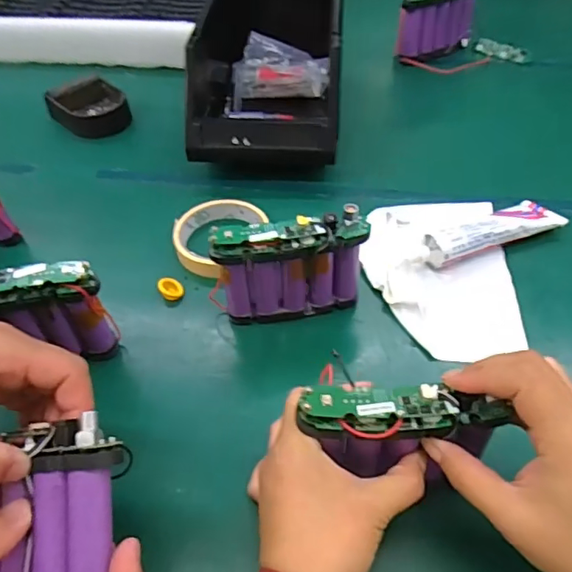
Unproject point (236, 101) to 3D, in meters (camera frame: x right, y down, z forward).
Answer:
(-0.058, -0.218, 0.628)

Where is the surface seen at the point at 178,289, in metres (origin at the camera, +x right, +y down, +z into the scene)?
(-0.094, 0.003, 0.464)

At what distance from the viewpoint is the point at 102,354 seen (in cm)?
41.8

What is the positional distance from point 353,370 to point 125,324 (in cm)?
19.4

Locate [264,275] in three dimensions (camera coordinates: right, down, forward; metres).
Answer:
(-0.017, -0.008, 0.406)

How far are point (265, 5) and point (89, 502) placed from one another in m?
0.603

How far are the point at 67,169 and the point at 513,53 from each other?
591mm

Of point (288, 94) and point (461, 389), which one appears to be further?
point (288, 94)

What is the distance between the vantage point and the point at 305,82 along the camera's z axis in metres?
0.639

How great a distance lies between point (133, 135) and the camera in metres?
0.649

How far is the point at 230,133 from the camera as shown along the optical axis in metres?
0.534

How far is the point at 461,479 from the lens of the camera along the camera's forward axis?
10.91 inches

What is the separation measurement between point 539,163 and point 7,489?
0.606m

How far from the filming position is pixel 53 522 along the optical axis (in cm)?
27.1

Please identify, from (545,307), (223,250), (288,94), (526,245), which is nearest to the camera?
(223,250)

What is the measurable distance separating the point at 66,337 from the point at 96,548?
0.176 metres

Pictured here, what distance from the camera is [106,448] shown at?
27.7 centimetres

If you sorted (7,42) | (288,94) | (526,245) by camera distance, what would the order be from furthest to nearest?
(7,42)
(288,94)
(526,245)

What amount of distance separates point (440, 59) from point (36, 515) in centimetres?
73.0

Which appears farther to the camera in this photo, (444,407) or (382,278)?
(382,278)

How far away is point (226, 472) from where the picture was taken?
36.7cm

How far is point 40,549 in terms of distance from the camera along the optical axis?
0.270 m

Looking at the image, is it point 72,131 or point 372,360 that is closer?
point 372,360
